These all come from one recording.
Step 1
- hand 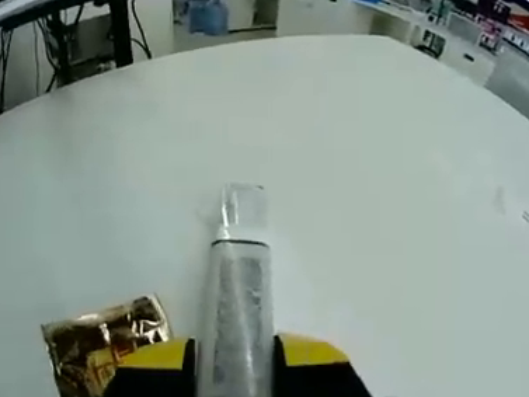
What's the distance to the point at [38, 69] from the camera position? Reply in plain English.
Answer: That's 1.127 meters.
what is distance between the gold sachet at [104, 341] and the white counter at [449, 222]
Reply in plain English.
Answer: 0.241 meters or so.
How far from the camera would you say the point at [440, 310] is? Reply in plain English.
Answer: The camera is 0.144 meters from the point at [440, 310].
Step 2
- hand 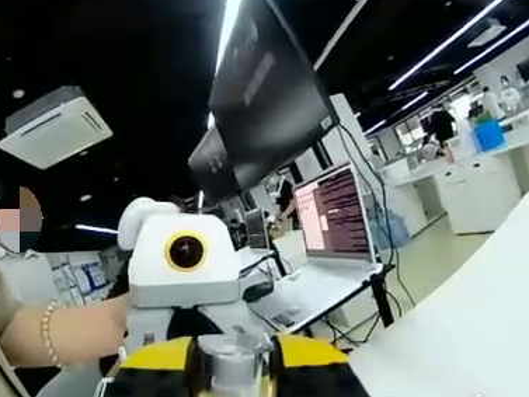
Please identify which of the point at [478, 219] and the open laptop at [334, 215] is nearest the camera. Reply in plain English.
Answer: The open laptop at [334, 215] is closer.
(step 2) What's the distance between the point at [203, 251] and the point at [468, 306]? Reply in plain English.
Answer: About 0.570 meters.
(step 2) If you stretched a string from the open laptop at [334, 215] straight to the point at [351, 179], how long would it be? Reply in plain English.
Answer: I'd say 0.131 meters.
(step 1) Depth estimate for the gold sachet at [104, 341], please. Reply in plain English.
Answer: Maybe 0.111 meters.
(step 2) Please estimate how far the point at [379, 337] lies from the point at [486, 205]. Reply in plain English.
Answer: I get 2.406 meters.
